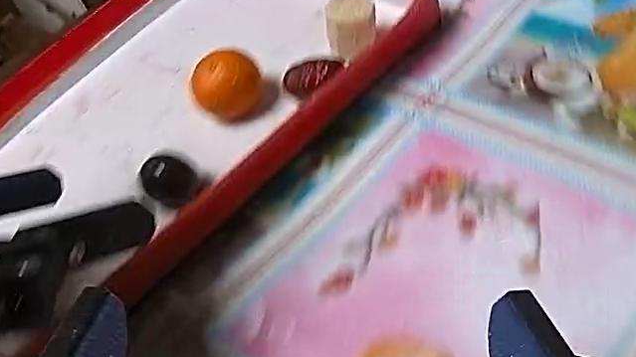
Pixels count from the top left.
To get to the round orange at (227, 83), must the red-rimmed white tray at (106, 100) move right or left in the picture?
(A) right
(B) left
A
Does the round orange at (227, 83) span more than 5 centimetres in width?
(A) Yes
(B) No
B
